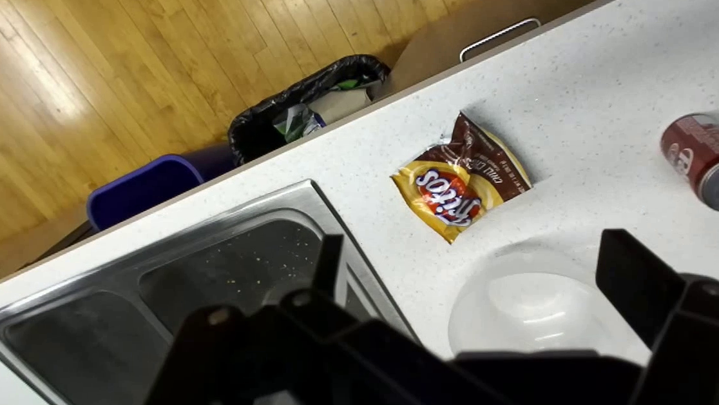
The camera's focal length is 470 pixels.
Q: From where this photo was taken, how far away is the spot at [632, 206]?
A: 20.5 inches
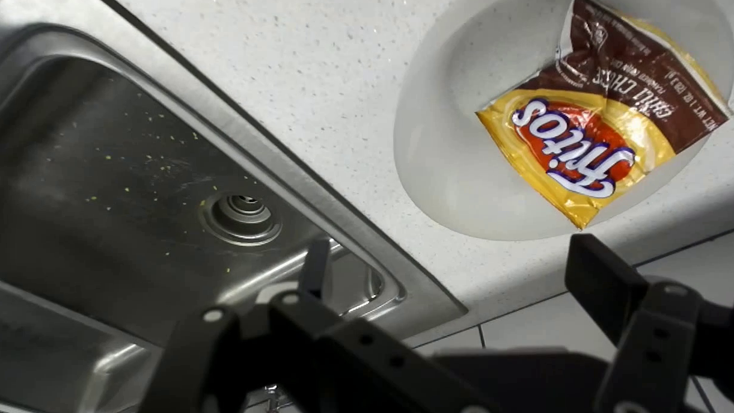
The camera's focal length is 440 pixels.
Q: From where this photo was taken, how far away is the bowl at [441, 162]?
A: 14.9 inches
